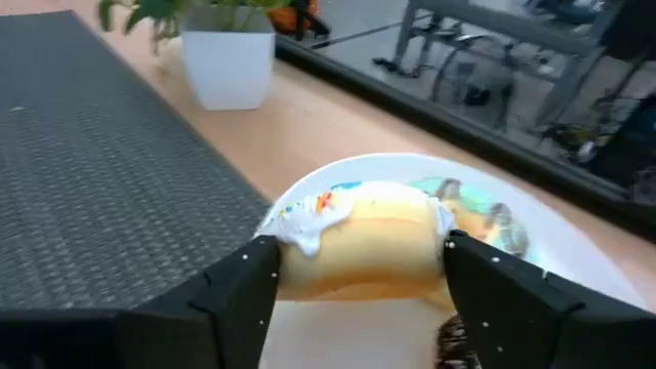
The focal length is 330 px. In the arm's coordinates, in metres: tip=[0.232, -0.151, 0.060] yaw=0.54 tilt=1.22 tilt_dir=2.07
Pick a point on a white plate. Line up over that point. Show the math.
White plate: at (326, 334)
Going straight down, the gripper lands at: (361, 243)
Offset right in the picture ≈ -0.005 m
Offset up in the picture ≈ -0.001 m
Picture right, in the arm's axes = (cos(yaw), sin(yaw)) = (cos(0.54), sin(0.54)) = (0.858, 0.514)
Picture up, in the arm's axes = (-sin(yaw), cos(yaw)) = (-0.514, 0.858)
Move = offset right × picture right + offset up × picture up = -0.005 × (0.858, 0.514) + (-0.001) × (-0.514, 0.858) = (-0.004, -0.003) m
Target = tip + move = (0.232, -0.151) + (-0.004, -0.003) = (0.228, -0.154) m
Distance to move = √((-0.004)² + (-0.003)²) = 0.005 m
Lined up before moving (within 0.02 m)? 0.005 < 0.02, so yes
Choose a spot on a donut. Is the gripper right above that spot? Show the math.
Donut: at (361, 234)
Going straight down, the gripper lands at: (361, 243)
Offset right in the picture ≈ -0.003 m
Offset up in the picture ≈ -0.009 m, after correcting for the viewing angle (in raw pixels, the point is above the landing spot)
Picture right, in the arm's axes = (cos(yaw), sin(yaw)) = (cos(0.54), sin(0.54)) = (0.858, 0.514)
Picture up, in the arm's axes = (-sin(yaw), cos(yaw)) = (-0.514, 0.858)
Move = offset right × picture right + offset up × picture up = -0.003 × (0.858, 0.514) + (-0.009) × (-0.514, 0.858) = (0.002, -0.009) m
Target = tip + move = (0.232, -0.151) + (0.002, -0.009) = (0.234, -0.160) m
Distance to move = √(0.002² + (-0.009)²) = 0.009 m
Lined up (within 0.02 m)? 0.009 < 0.02, so yes
